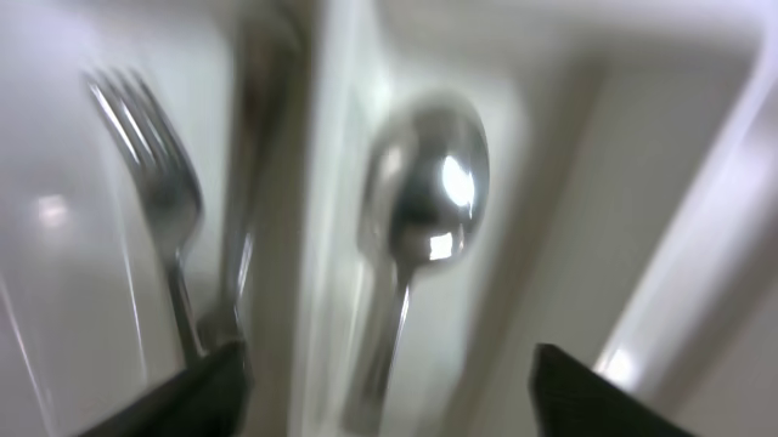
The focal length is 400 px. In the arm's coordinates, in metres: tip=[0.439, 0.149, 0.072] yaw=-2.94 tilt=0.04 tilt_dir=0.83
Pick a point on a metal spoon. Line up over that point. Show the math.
Metal spoon: pixel (428, 171)
Where the gripper would land: (392, 220)
Offset right in the picture ~ 0.014 m
Offset up in the picture ~ 0.021 m
Picture right, in the arm's axes = (cos(yaw), sin(yaw)) = (cos(-2.94), sin(-2.94)) = (-0.980, -0.200)
Picture up, in the arm's axes = (-sin(yaw), cos(yaw)) = (0.200, -0.980)
Move = offset right * picture right + offset up * picture up = 0.014 * (-0.980, -0.200) + 0.021 * (0.200, -0.980) = (-0.010, -0.023) m
New position = tip + move = (0.439, 0.149) + (-0.010, -0.023) = (0.429, 0.126) m
Length of the move = sqrt((-0.010)**2 + (-0.023)**2) = 0.025 m
Lined up to begin with (within 0.02 m)? 0.025 >= 0.02, so no
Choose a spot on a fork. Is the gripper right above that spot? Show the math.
Fork: pixel (154, 157)
Where the gripper would land: (392, 220)
Offset right in the picture ~ -0.095 m
Offset up in the picture ~ 0.026 m
Picture right, in the arm's axes = (cos(yaw), sin(yaw)) = (cos(-2.94), sin(-2.94)) = (-0.980, -0.200)
Picture up, in the arm's axes = (-sin(yaw), cos(yaw)) = (0.200, -0.980)
Move = offset right * picture right + offset up * picture up = -0.095 * (-0.980, -0.200) + 0.026 * (0.200, -0.980) = (0.098, -0.006) m
New position = tip + move = (0.439, 0.149) + (0.098, -0.006) = (0.537, 0.143) m
Length of the move = sqrt(0.098**2 + (-0.006)**2) = 0.098 m
Lined up (within 0.02 m)? 0.098 >= 0.02, so no
